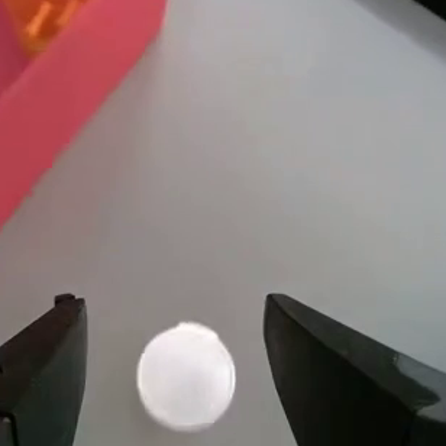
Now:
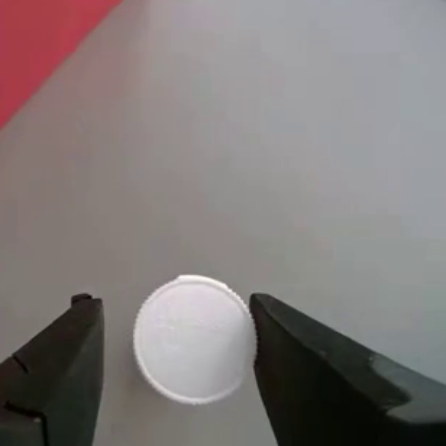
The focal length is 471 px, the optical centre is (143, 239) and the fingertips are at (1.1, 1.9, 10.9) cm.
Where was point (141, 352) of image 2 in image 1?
[142, 385]
